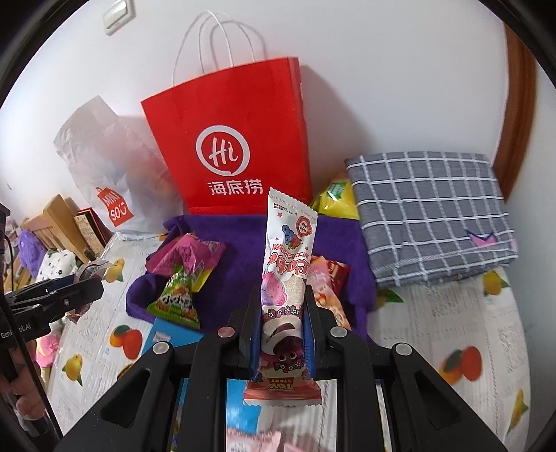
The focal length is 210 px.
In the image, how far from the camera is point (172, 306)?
9.46 inches

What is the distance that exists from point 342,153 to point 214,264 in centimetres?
30.1

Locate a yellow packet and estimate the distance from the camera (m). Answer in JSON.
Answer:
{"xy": [335, 201], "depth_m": 0.339}

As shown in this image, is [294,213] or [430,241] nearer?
[294,213]

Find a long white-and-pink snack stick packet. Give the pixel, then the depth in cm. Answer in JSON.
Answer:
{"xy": [287, 264], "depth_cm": 11.2}

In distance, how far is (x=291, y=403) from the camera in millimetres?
80

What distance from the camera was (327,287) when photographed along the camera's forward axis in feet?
0.776

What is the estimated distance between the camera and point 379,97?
0.283m

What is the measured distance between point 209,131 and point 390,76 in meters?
0.308

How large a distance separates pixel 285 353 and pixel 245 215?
291mm

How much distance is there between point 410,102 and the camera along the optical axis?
10.81 inches

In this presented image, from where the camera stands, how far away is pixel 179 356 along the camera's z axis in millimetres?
64

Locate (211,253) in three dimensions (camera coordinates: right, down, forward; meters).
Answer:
(-0.109, 0.026, 0.317)

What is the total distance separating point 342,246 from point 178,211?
0.319 m

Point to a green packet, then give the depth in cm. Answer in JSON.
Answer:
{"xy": [177, 299], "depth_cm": 24.5}

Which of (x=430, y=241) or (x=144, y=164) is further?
(x=144, y=164)

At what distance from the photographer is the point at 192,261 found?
287 millimetres

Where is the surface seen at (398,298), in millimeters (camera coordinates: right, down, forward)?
(157, 83, 251)

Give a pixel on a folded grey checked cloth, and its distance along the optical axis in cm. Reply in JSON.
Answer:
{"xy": [431, 216], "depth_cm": 28.8}

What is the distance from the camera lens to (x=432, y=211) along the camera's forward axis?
29.1cm

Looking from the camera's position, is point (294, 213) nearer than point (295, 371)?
No

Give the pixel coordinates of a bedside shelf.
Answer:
(59, 223)
